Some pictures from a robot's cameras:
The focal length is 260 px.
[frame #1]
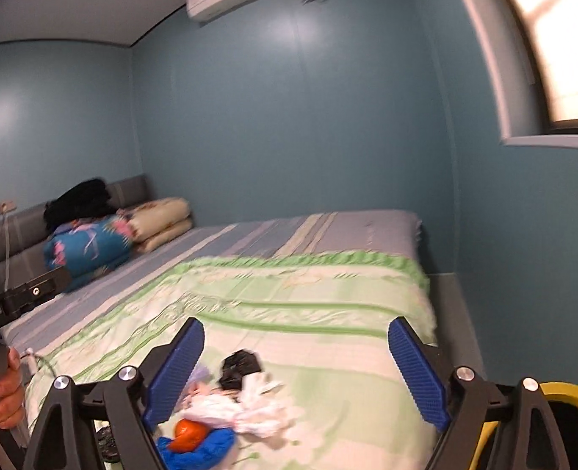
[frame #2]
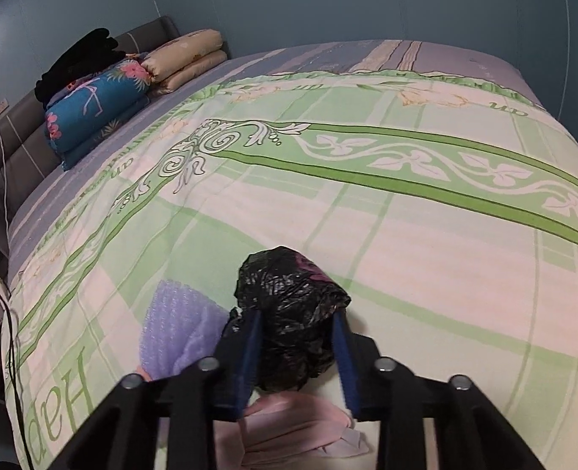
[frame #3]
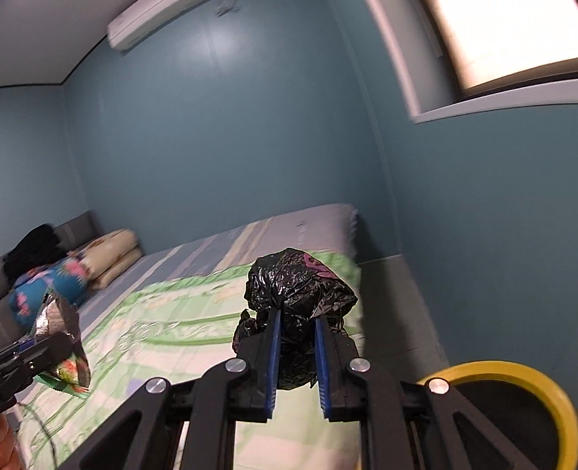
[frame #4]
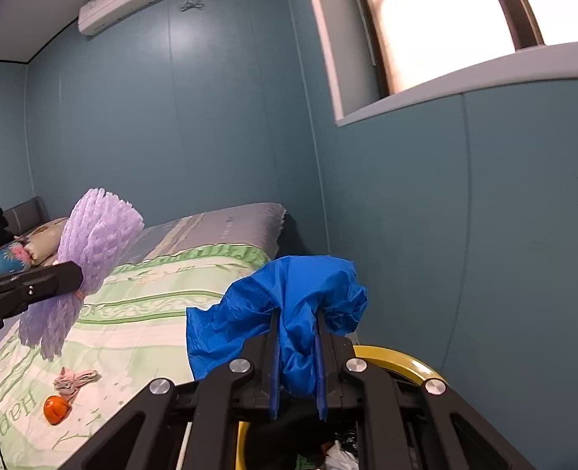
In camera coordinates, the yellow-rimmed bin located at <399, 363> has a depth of 285 mm.
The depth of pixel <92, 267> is 130 mm.
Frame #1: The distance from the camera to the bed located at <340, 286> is 637 mm.
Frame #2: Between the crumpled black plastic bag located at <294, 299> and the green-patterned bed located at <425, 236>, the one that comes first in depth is the crumpled black plastic bag.
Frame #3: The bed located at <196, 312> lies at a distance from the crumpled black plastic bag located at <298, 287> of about 679 mm.
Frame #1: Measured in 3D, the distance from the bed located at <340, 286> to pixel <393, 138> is 1175 mm.
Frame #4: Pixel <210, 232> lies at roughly 1247 mm from the camera.
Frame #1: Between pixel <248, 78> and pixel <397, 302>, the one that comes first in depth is pixel <397, 302>.
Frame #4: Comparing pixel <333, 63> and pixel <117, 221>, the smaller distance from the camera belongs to pixel <117, 221>.
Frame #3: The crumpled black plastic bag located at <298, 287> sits 121 mm from the camera.
